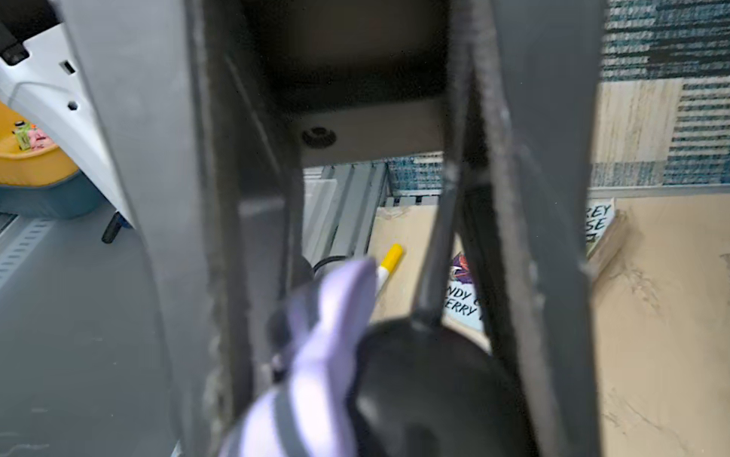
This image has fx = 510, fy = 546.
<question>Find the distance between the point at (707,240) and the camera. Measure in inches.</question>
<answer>19.9in</answer>
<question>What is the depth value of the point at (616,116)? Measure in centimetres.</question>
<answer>59.0cm</answer>
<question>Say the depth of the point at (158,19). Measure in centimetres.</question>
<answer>6.1cm</answer>
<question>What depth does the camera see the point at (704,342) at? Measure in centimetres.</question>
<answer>43.5cm</answer>
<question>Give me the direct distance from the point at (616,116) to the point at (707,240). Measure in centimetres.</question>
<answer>17.0cm</answer>
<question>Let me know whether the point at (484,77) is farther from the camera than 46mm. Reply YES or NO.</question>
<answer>YES</answer>
